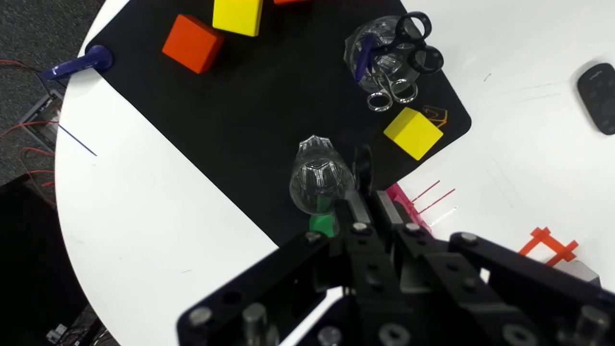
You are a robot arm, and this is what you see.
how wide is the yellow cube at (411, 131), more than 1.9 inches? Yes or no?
yes
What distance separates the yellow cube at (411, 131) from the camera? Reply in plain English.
Around 17.4 inches.
